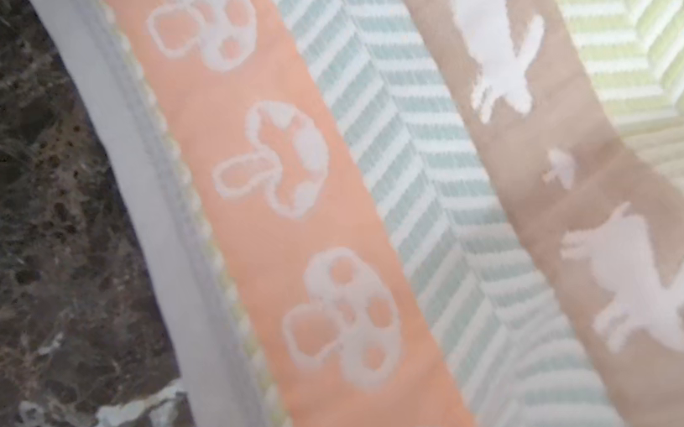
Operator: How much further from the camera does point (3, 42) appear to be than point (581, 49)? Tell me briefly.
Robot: Estimated 5.4 centimeters.
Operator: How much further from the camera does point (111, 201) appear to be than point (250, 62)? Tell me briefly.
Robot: Estimated 3.5 centimeters.
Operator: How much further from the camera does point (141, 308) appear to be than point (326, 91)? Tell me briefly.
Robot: Estimated 3.9 centimeters.
